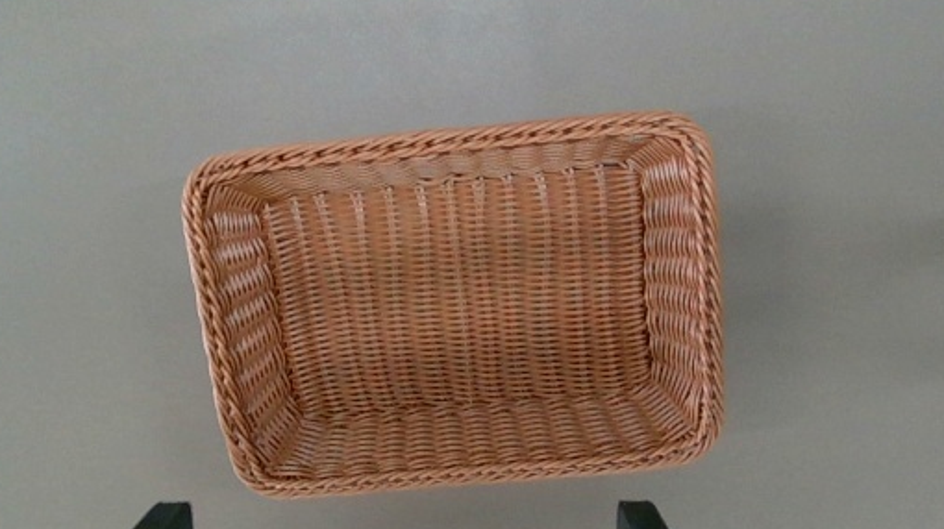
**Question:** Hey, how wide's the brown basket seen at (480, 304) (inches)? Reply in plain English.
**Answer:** 9.3 inches, roughly.

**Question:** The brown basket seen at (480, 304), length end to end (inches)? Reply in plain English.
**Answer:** It measures roughly 13.2 inches.

